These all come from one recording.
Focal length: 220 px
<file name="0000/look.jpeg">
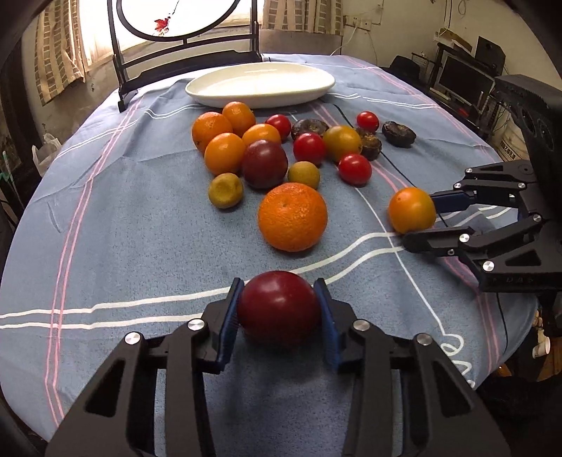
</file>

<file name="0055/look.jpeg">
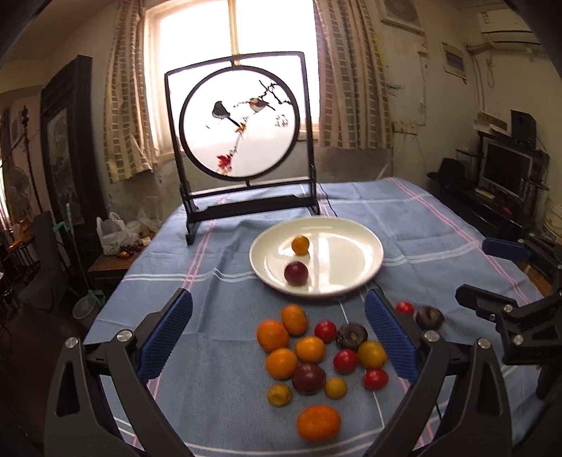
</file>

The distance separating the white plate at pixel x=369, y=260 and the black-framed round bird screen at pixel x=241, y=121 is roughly 42.3 centimeters.
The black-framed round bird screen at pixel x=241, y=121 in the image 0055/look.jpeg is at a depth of 47.0 centimeters.
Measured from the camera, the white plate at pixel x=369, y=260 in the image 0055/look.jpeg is 38.3 centimeters away.
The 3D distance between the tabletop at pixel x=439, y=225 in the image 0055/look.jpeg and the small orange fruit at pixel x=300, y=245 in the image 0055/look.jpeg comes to 40.1 centimeters.
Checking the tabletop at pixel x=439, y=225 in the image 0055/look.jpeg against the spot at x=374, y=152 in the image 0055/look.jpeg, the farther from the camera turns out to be the spot at x=374, y=152 in the image 0055/look.jpeg.
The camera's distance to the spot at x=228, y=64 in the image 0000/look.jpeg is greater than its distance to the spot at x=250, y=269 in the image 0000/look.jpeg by 27.7 centimeters.
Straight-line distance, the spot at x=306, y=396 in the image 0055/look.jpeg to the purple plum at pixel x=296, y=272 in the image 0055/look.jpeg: 19.3 centimeters.
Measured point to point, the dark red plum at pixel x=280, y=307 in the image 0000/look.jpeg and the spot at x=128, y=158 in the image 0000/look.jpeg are 23.1 centimeters apart.
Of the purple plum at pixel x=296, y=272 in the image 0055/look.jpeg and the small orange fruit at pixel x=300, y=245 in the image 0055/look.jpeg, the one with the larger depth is the small orange fruit.
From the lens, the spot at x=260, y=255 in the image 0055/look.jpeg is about 42.2 centimeters away.
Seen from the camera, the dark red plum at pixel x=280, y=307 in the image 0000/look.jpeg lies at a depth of 8.7 centimeters.
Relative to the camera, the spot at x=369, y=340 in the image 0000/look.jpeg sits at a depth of 6.5 centimeters.
